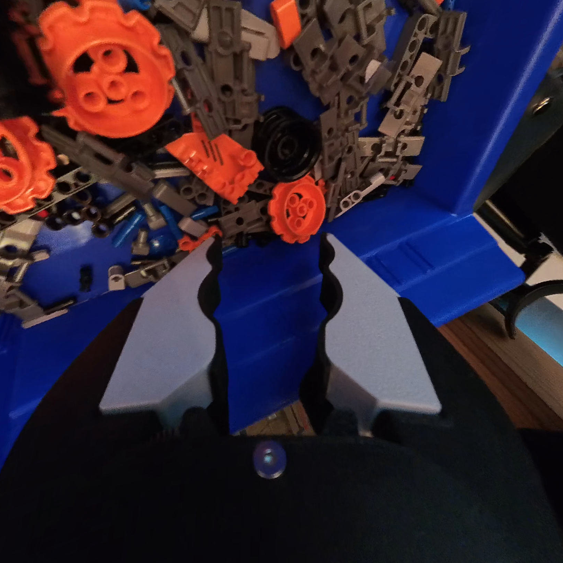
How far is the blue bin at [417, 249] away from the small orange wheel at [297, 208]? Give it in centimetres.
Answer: around 7.8 centimeters
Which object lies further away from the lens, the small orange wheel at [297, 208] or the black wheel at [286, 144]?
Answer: the small orange wheel
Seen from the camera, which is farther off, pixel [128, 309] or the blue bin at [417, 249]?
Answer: the blue bin at [417, 249]
